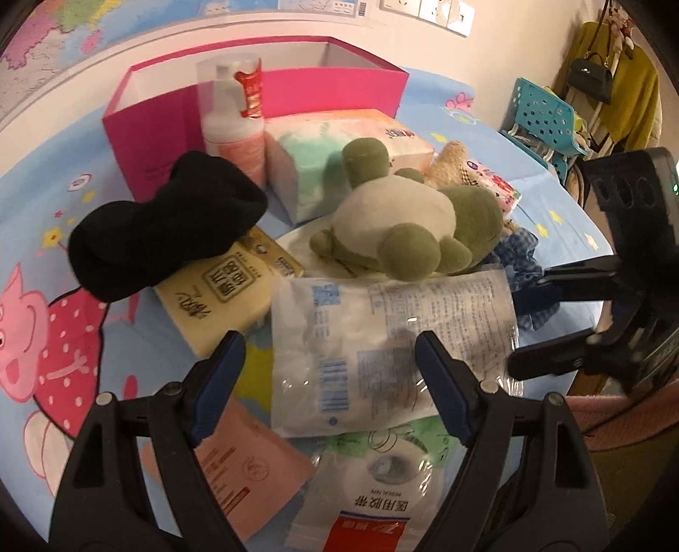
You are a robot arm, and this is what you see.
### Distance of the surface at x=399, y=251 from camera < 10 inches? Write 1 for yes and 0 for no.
1

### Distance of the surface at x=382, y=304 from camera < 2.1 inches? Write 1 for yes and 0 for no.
0

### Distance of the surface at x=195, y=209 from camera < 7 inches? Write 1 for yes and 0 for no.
1

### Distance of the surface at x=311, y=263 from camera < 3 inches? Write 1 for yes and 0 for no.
0

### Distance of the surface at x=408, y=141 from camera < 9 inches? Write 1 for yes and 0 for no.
1

